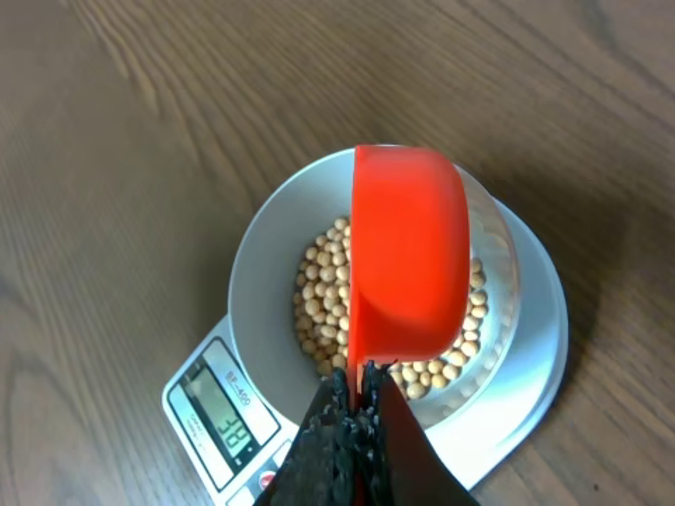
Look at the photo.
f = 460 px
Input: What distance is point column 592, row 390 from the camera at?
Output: 21.0 centimeters.
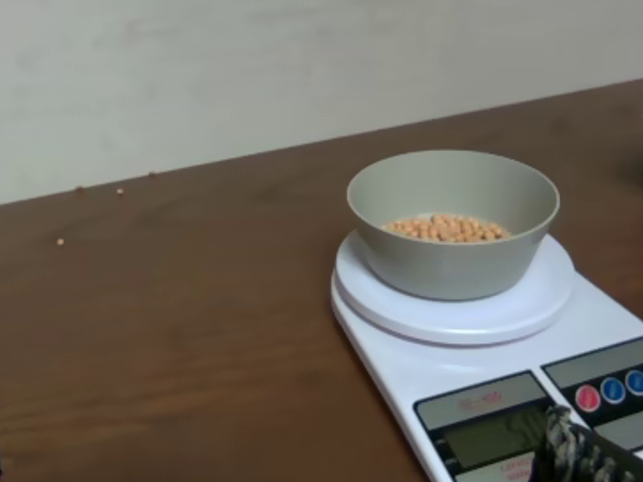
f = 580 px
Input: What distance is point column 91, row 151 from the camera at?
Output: 56.4 centimeters.
